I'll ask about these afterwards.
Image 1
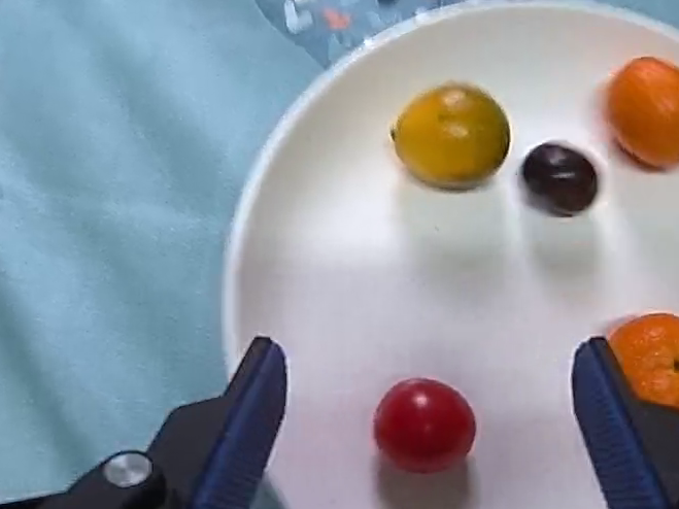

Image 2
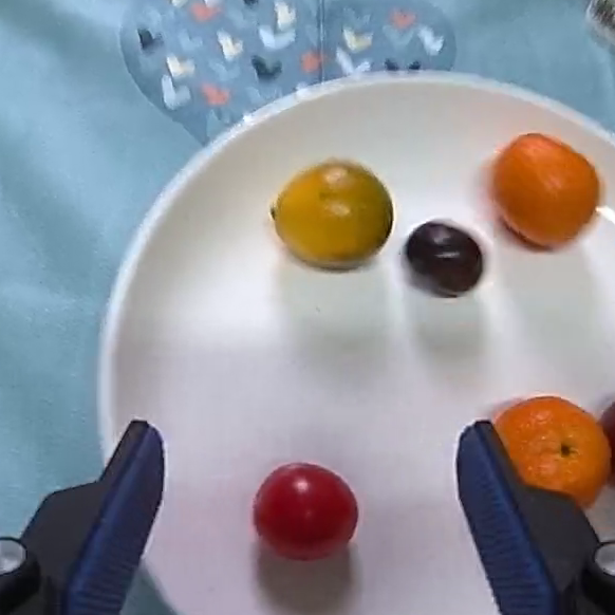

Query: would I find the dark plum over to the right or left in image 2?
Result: right
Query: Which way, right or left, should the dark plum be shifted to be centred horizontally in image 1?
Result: left
